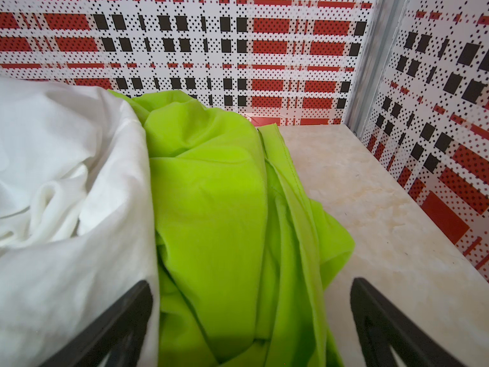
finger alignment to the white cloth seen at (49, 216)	left by 0.11 m / up by 0.02 m
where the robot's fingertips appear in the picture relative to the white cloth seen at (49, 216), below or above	below
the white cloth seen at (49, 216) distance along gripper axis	0.03 m
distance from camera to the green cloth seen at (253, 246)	0.12 m
